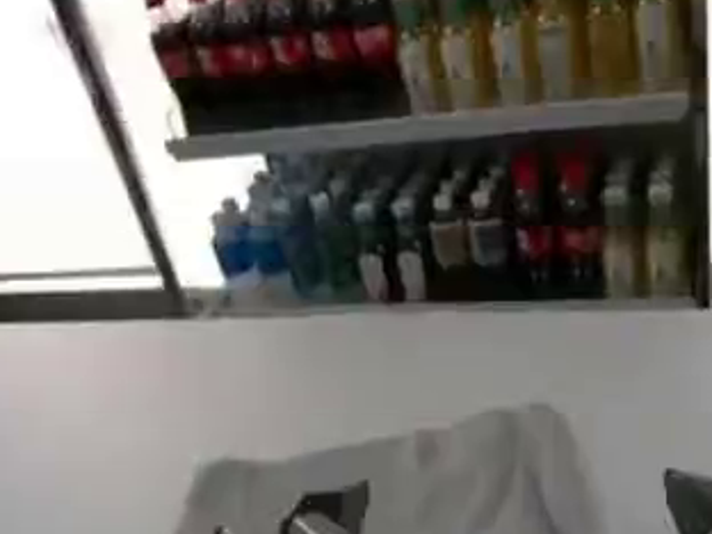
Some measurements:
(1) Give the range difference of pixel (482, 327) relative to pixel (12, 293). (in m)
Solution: My estimate is -2.31 m.
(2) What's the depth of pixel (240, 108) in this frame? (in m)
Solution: Roughly 1.37 m.
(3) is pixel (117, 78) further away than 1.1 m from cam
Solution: yes
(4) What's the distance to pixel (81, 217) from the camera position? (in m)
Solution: Maybe 2.51 m.
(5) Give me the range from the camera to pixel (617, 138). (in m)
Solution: Around 1.27 m.
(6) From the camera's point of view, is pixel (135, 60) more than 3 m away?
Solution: no
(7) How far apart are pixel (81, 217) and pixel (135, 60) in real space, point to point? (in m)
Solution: 0.60 m
